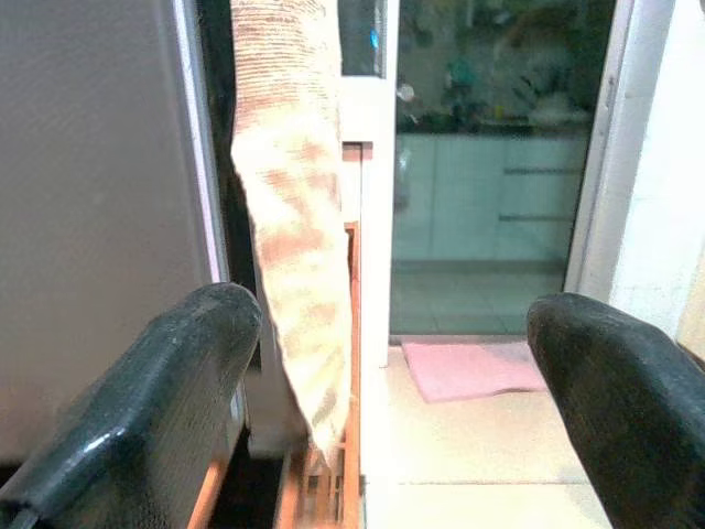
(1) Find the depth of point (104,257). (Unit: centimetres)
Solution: 22.8 centimetres
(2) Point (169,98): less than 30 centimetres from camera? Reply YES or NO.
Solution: YES
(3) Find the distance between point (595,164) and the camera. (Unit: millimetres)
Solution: 1263 millimetres
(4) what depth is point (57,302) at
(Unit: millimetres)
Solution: 239 millimetres
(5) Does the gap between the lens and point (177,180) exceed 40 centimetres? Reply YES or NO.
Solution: NO
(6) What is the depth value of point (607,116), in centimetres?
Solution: 120.6 centimetres
